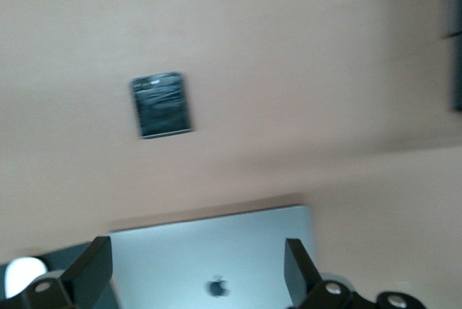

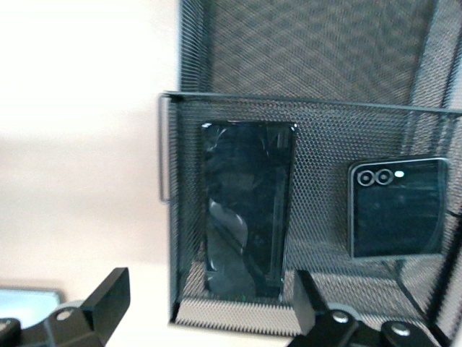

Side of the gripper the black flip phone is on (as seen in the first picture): left
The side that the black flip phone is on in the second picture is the right.
